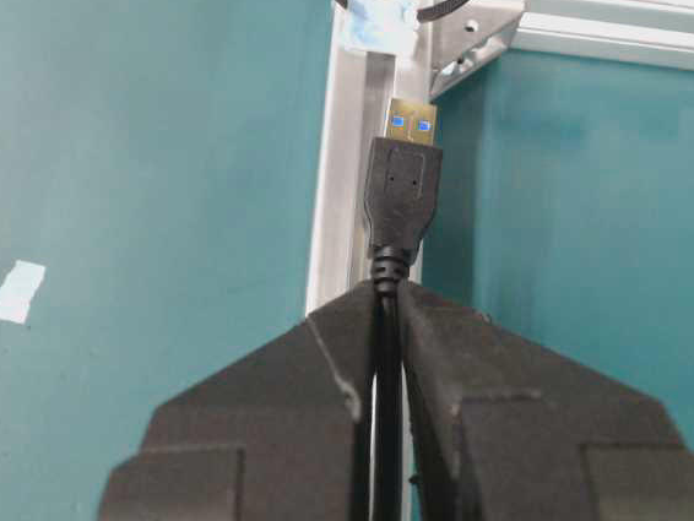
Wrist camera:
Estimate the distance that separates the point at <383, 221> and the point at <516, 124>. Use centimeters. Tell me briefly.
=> Somewhere around 11 cm.
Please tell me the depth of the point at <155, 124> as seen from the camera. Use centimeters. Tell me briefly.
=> Maybe 24 cm.
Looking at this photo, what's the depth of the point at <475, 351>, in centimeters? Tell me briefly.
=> Around 10 cm.
